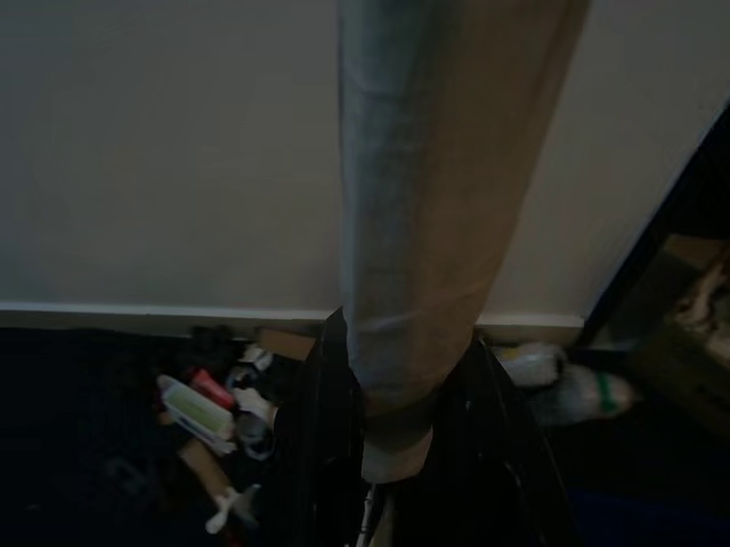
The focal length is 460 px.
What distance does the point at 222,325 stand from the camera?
67.1 cm

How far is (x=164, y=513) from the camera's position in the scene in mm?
581

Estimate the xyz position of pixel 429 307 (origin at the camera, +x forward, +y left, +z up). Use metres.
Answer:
(0.062, -0.009, -0.004)

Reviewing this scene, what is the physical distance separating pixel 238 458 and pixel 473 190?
0.64 meters

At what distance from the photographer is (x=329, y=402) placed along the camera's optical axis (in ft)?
0.22

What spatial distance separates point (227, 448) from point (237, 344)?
0.14 meters

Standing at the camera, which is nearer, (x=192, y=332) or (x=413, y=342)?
(x=413, y=342)

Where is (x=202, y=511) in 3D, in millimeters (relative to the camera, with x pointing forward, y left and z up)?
(584, 209, -304)

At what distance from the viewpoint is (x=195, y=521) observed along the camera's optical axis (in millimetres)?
578

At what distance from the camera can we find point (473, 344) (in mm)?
79

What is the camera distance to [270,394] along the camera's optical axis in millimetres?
625

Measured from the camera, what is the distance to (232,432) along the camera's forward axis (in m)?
0.62

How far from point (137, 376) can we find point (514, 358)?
526 mm

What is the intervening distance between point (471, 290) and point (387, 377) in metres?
0.02

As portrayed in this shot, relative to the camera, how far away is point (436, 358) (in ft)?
0.23

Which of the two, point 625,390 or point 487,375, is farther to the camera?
point 625,390

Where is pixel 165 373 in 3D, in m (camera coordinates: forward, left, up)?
(0.653, 0.284, -0.141)

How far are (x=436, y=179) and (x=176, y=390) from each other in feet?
2.14

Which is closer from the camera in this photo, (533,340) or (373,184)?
(373,184)

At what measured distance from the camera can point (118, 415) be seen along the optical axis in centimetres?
64.0

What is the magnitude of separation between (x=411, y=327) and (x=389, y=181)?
20mm
